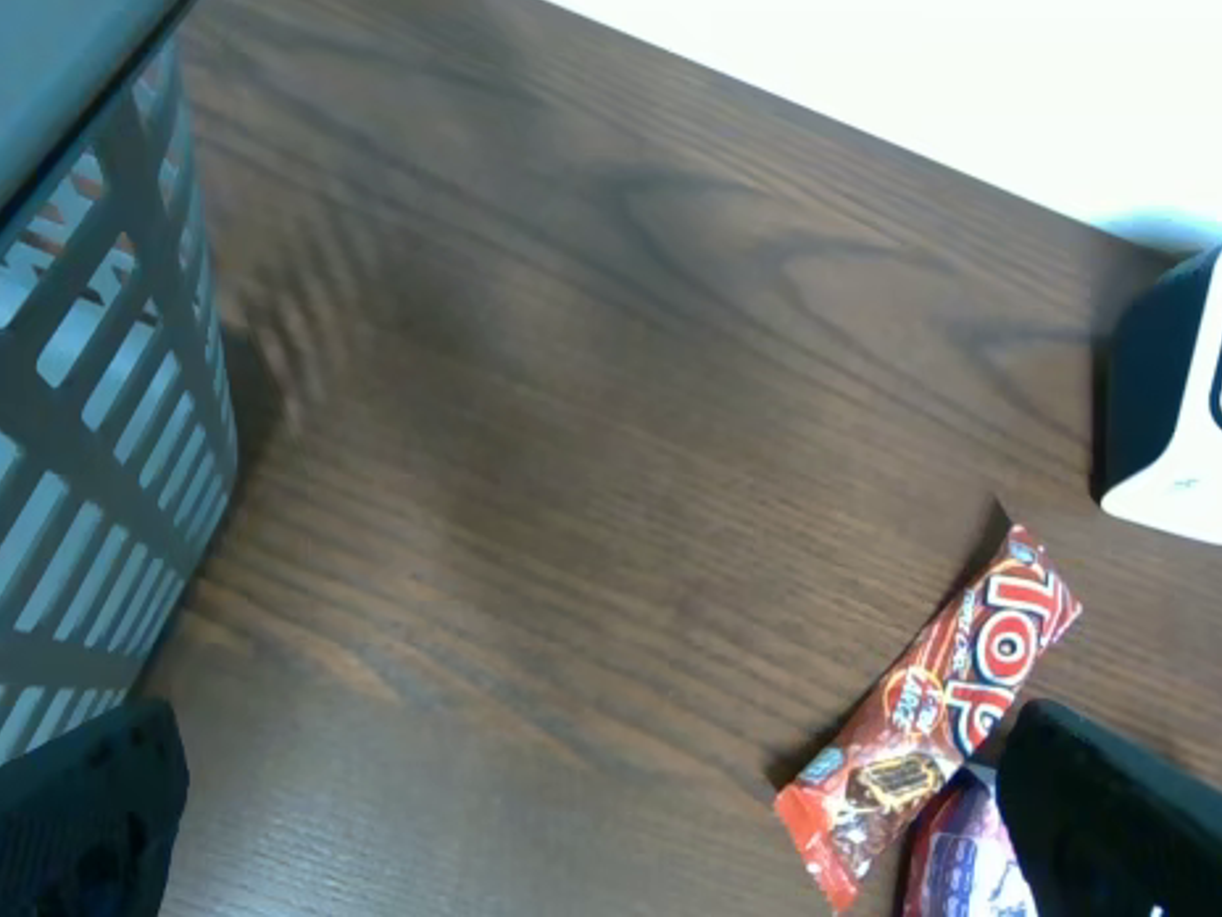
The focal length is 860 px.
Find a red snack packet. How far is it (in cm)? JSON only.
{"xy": [938, 702], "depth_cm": 34.7}
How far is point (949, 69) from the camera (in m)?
0.41
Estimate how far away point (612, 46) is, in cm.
44.4
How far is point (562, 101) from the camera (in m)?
0.43
